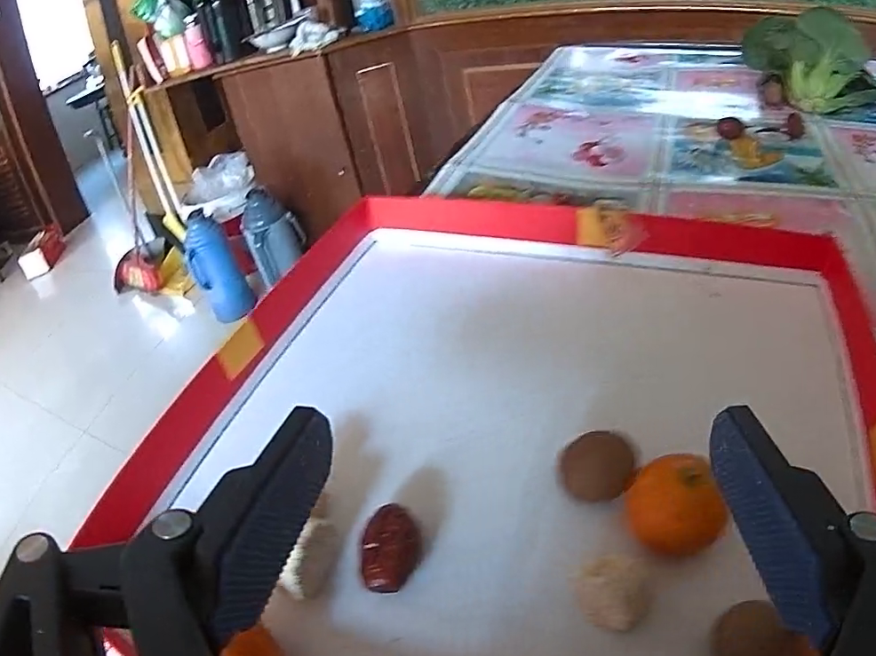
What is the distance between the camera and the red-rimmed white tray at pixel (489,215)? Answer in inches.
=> 12
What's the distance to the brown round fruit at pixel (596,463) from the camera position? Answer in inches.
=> 6
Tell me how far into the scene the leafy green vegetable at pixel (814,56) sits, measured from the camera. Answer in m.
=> 0.43
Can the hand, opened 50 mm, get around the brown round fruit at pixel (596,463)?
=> Yes.
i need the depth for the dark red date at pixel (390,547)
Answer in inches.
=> 6
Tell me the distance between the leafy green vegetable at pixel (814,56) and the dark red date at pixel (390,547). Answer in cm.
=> 51
